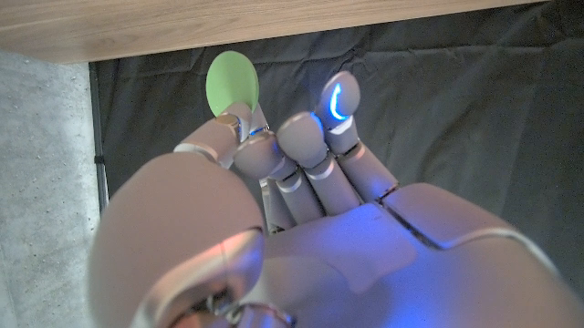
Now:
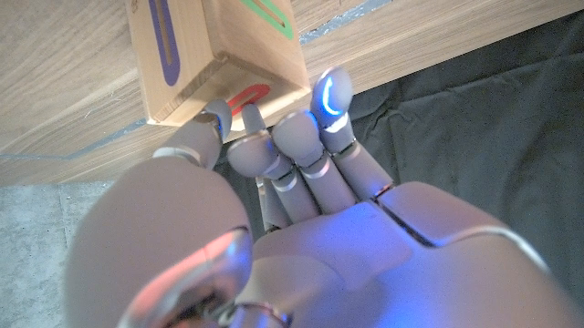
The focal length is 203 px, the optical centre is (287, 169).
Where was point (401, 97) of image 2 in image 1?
[368, 46]
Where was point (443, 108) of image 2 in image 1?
[400, 68]
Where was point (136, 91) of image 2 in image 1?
out of view
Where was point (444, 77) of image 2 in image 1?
[409, 37]
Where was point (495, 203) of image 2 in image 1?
[416, 163]
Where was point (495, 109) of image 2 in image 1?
[440, 80]
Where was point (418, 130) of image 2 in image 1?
[374, 84]
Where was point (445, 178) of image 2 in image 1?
[385, 133]
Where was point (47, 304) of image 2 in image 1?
out of view
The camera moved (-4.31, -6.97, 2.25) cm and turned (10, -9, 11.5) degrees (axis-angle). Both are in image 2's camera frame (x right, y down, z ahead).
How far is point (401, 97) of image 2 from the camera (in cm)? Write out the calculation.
In image 1: (368, 46)
Lens distortion: small, but non-square pixels can throw off triangulation
Depth ≈ 46.3 cm
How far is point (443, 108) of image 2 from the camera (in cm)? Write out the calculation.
In image 1: (400, 68)
Lens distortion: small, but non-square pixels can throw off triangulation
Depth ≈ 44.4 cm
